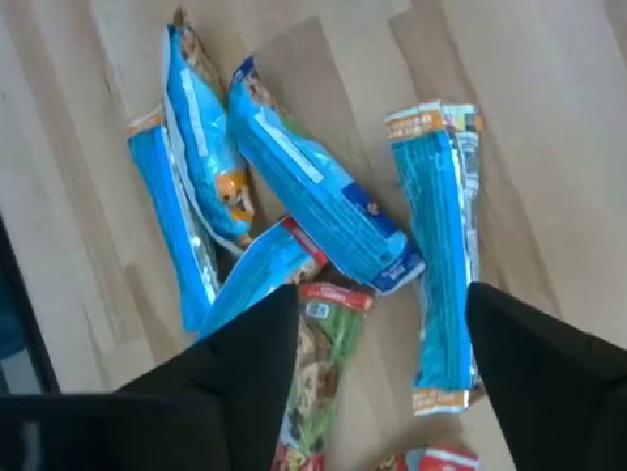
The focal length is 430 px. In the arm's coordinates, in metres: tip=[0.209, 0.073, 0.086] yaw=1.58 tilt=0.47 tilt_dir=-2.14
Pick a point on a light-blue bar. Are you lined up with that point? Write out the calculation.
Light-blue bar: pixel (439, 262)
Going straight down, the gripper lands at: (446, 259)
Error right in the image ~ -0.003 m
Error up in the image ~ -0.001 m
Image right, in the arm's axes = (cos(yaw), sin(yaw)) = (cos(1.58), sin(1.58)) = (-0.009, 1.000)
Image up, in the arm's axes = (-sin(yaw), cos(yaw)) = (-1.000, -0.009)
Move = error right * image right + error up * image up = -0.003 * (-0.009, 1.000) + (-0.001) * (-1.000, -0.009) = (0.001, -0.003) m
Goal = tip + move = (0.209, 0.073) + (0.001, -0.003) = (0.210, 0.070) m
Distance to move = sqrt(0.001**2 + (-0.003)**2) = 0.003 m
Lined up (within 0.02 m)? 0.003 < 0.02, so yes
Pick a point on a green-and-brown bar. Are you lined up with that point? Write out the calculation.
Green-and-brown bar: pixel (325, 352)
Going straight down, the gripper lands at: (446, 259)
Error right in the image ~ -0.058 m
Error up in the image ~ -0.051 m
Image right, in the arm's axes = (cos(yaw), sin(yaw)) = (cos(1.58), sin(1.58)) = (-0.009, 1.000)
Image up, in the arm's axes = (-sin(yaw), cos(yaw)) = (-1.000, -0.009)
Move = error right * image right + error up * image up = -0.058 * (-0.009, 1.000) + (-0.051) * (-1.000, -0.009) = (0.052, -0.058) m
Goal = tip + move = (0.209, 0.073) + (0.052, -0.058) = (0.261, 0.015) m
Distance to move = sqrt(0.052**2 + (-0.058)**2) = 0.078 m
Lined up (within 0.02 m)? 0.078 >= 0.02, so no
